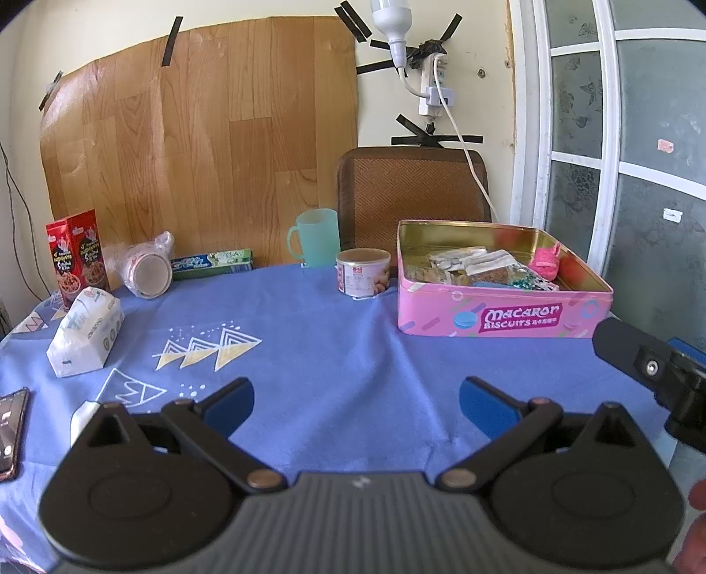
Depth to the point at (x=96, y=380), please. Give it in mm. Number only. 295
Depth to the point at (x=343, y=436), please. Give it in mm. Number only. 259
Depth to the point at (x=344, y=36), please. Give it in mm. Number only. 509
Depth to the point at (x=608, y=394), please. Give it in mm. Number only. 272
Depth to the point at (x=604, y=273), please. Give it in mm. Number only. 518
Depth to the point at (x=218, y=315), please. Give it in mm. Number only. 449
